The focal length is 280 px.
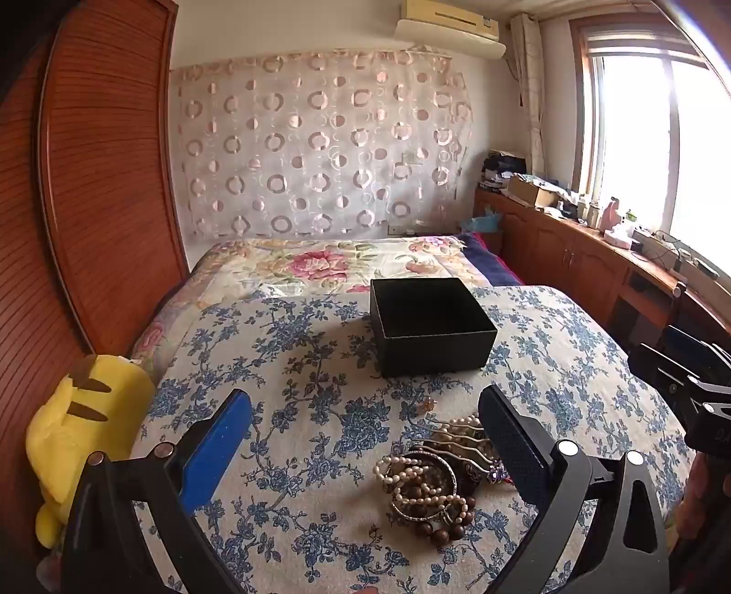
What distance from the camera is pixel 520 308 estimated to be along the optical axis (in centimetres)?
42.8

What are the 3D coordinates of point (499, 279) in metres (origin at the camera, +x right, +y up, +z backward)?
(0.595, 0.084, -1.151)

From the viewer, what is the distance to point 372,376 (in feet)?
0.995

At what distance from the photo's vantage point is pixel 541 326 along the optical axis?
0.384 metres

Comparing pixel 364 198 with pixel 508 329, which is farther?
pixel 364 198

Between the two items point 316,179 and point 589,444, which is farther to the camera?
point 316,179

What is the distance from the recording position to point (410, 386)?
0.954 ft

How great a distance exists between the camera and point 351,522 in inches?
6.38

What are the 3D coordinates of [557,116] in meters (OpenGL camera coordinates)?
(1.445, 1.395, -1.431)

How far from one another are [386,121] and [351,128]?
0.879 feet

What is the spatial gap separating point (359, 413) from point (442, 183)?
2.165 meters

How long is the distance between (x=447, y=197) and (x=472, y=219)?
1.373 feet

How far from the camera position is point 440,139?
189.0 centimetres

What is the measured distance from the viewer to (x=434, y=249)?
4.618 ft

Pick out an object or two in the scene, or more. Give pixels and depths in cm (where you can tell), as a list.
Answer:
- floral bedspread [329, 265]: 124.6 cm
- wooden wardrobe [91, 182]
- yellow plush toy [77, 430]

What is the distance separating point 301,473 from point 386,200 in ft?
6.991

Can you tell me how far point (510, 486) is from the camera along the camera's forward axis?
17.9 centimetres

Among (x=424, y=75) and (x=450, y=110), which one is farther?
(x=450, y=110)
